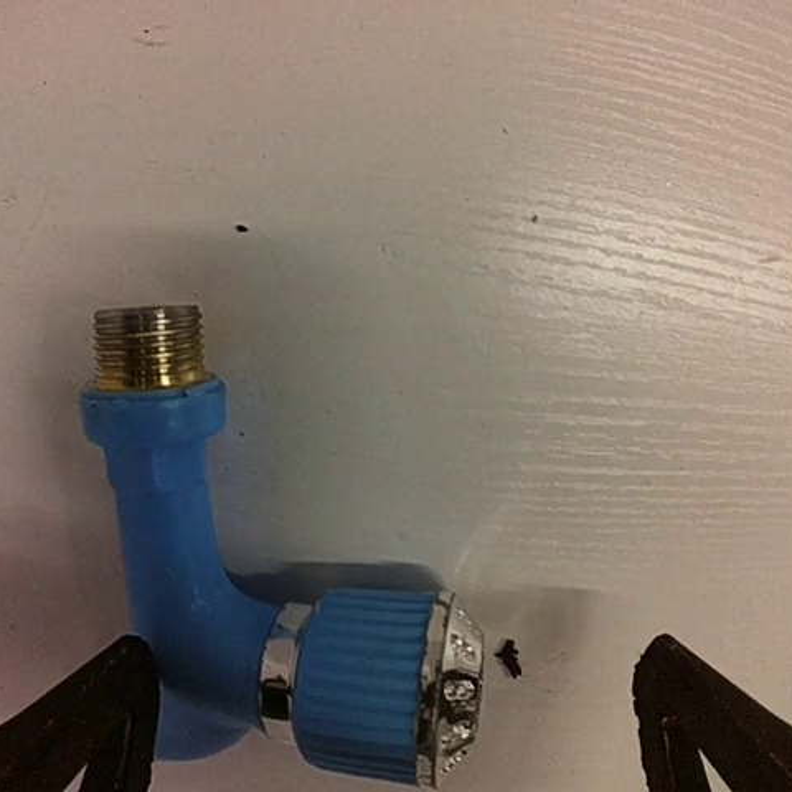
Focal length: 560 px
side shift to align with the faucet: 0.007 m to the left
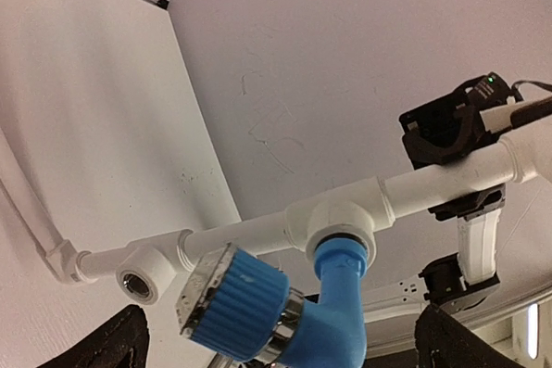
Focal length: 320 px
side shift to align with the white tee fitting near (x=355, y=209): 0.039 m to the right
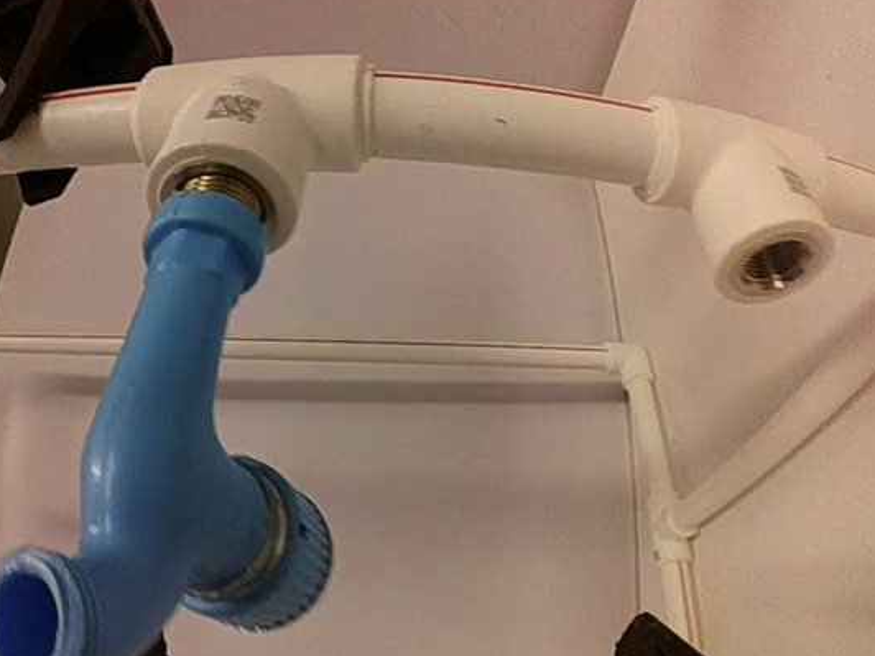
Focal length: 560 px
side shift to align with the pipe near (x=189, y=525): 0.033 m to the left
